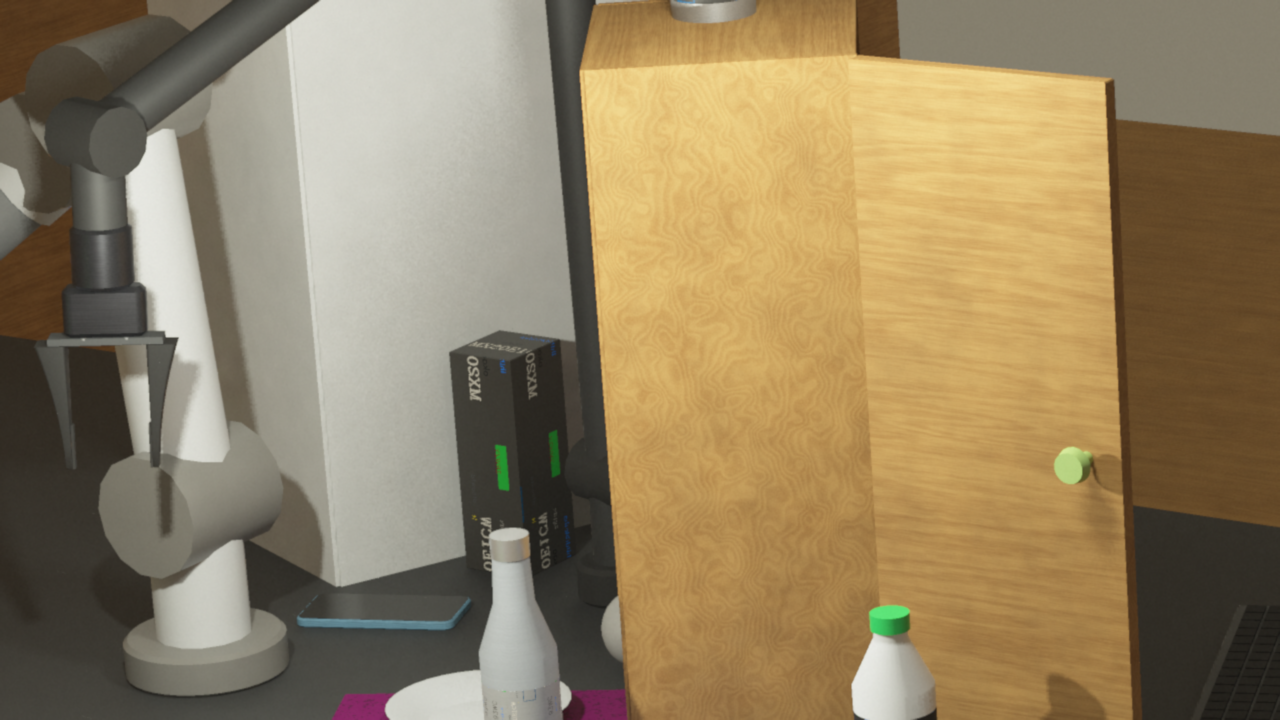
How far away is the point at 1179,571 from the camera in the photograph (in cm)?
448.6

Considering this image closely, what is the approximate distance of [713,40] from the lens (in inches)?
156.70

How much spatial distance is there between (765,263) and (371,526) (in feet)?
2.509

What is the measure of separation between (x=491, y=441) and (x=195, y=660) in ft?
1.233

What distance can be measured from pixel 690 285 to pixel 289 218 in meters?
0.670

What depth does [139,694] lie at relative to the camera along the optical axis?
436.7 centimetres

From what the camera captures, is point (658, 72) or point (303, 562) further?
point (303, 562)

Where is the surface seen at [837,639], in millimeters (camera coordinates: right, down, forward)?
(153, 216, 4034)

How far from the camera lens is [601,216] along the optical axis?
3944mm

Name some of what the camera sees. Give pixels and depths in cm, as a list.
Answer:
- bottle (893, 672): 386.8 cm

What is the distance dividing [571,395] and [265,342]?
0.280 metres

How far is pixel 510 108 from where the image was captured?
15.040 ft

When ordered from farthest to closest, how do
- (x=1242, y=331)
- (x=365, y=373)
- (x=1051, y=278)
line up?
(x=1242, y=331)
(x=365, y=373)
(x=1051, y=278)

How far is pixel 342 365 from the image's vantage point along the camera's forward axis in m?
4.552

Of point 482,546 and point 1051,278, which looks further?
point 482,546

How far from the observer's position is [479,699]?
14.047 feet

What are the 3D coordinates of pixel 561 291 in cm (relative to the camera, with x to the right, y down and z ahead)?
(-7.0, -6.1, 465.2)

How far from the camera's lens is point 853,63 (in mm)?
3890
